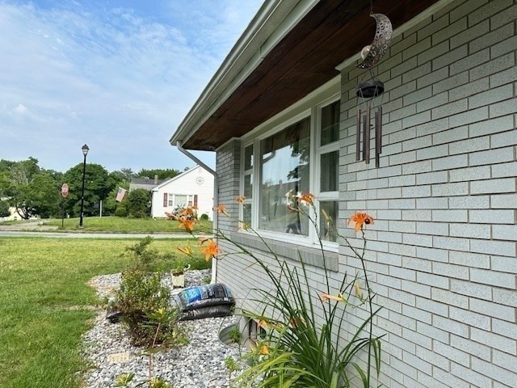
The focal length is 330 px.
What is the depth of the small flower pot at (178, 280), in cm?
632.4
